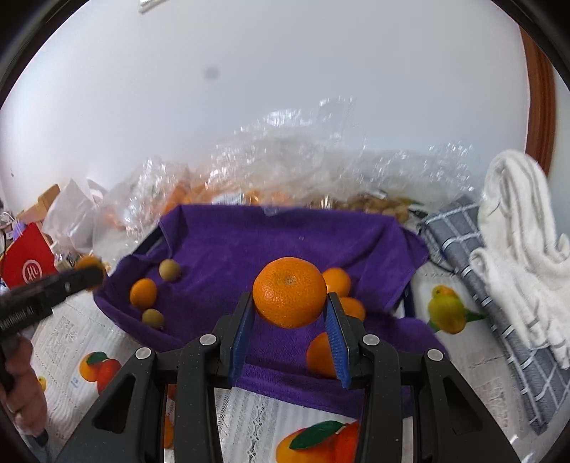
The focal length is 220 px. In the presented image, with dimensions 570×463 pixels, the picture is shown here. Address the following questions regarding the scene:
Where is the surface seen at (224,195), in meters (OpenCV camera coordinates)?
(-0.098, -0.072, 0.324)

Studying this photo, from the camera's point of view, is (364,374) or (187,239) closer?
(364,374)

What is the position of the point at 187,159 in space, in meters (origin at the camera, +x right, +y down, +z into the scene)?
(-0.201, -0.166, 0.382)

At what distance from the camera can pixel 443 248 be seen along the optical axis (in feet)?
0.700

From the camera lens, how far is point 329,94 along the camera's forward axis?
0.278m

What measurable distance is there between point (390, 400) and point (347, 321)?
44 millimetres

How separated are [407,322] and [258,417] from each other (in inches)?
5.39

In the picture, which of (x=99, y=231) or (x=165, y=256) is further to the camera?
(x=99, y=231)

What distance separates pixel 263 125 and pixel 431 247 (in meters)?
0.298

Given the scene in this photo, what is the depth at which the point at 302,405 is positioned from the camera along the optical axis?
133 millimetres

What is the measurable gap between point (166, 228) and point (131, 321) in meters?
0.163

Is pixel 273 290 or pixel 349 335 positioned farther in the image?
pixel 273 290

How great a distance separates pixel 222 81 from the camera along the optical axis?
284mm

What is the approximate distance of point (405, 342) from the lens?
0.137m

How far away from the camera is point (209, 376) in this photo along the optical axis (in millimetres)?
62

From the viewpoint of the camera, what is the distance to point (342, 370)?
0.071 metres

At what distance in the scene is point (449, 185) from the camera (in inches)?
8.08

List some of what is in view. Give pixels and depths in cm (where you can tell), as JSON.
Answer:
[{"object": "grey checked cloth", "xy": [463, 246], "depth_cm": 19.9}, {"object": "white towel", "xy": [520, 228]}, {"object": "red carton", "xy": [30, 262]}, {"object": "dimpled mandarin", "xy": [289, 292], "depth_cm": 10.3}]
